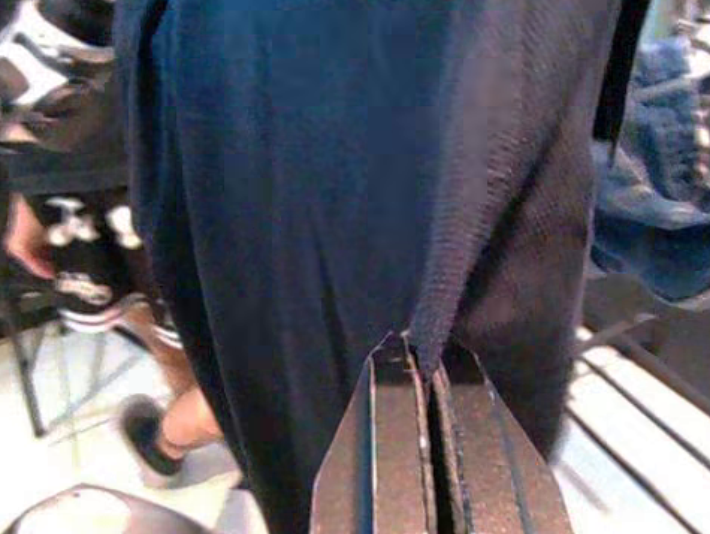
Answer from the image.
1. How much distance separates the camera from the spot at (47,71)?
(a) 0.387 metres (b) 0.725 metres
(a) 0.387 metres
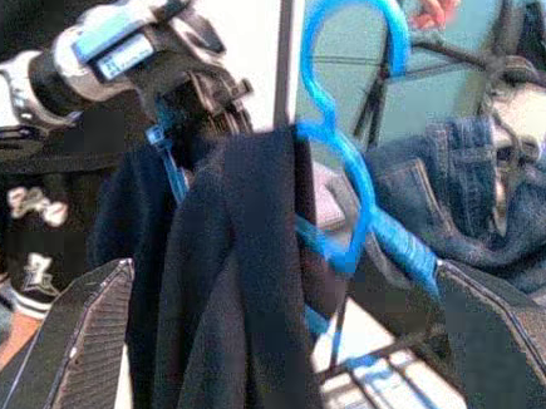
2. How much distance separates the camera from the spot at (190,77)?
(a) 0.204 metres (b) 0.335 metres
(b) 0.335 metres
